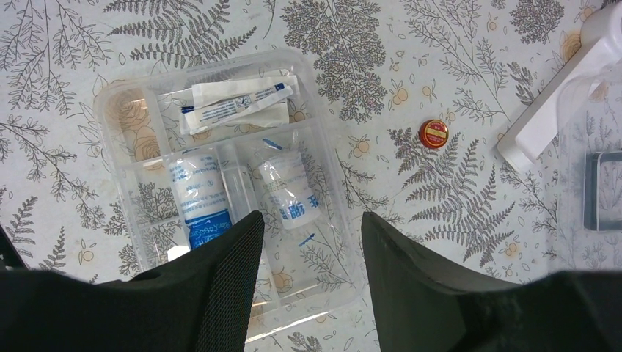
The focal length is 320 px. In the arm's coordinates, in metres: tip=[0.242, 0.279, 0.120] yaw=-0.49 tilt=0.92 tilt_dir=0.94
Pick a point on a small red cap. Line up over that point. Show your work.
Small red cap: pixel (433, 131)
Where the gripper would land: (293, 208)
Gap right in the picture ≈ 0.128 m
Gap up in the picture ≈ 0.065 m
Picture right, in the arm's axes = (cos(yaw), sin(yaw)) = (cos(-0.49), sin(-0.49)) = (0.882, -0.471)
Picture up, in the arm's axes = (-sin(yaw), cos(yaw)) = (0.471, 0.882)
Move = gap right · picture right + gap up · picture up = 0.128 · (0.882, -0.471) + 0.065 · (0.471, 0.882) = (0.144, -0.003) m
Goal = tip + move = (0.242, 0.279) + (0.144, -0.003) = (0.386, 0.276) m
Distance to move = √(0.144² + (-0.003)²) = 0.144 m
Already lined up (within 0.02 m)? 0.144 ≥ 0.02, so no
